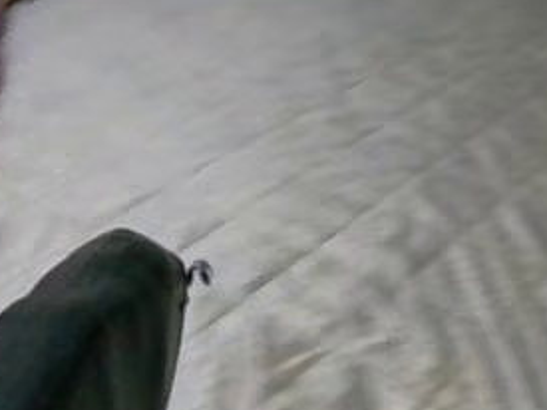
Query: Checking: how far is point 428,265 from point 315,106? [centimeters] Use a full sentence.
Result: The straight-line distance between point 428,265 and point 315,106 is 33.7cm.
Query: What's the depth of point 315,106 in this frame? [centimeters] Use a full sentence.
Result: The camera depth at point 315,106 is 97.5cm.
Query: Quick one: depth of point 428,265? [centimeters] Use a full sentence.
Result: The z-distance from the camera to point 428,265 is 69.7cm.
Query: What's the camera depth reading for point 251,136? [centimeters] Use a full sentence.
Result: The camera depth at point 251,136 is 92.1cm.
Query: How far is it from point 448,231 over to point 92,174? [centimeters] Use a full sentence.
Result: From point 448,231 to point 92,174 it is 38.1cm.
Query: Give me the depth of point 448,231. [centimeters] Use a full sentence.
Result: The depth of point 448,231 is 73.5cm.
